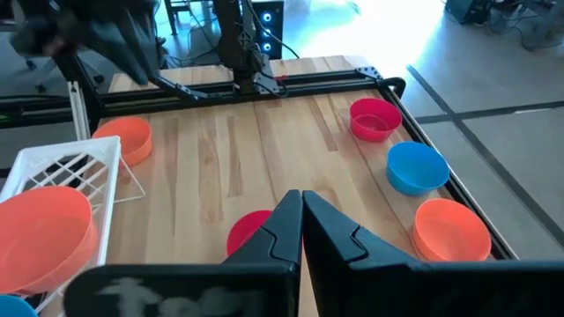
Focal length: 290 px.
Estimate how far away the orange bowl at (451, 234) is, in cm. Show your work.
Actual size ≈ 12.4 cm
Opposite edges: (412, 229), (486, 229)
Apparent size = 486 − 412 = 74 px
Distance = focal length × actual size ÷ apparent size = 290 × 12.4 ÷ 74 = 48.6 cm
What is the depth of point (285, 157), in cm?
63.0
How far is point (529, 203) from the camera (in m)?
1.625
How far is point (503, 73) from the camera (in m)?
2.523
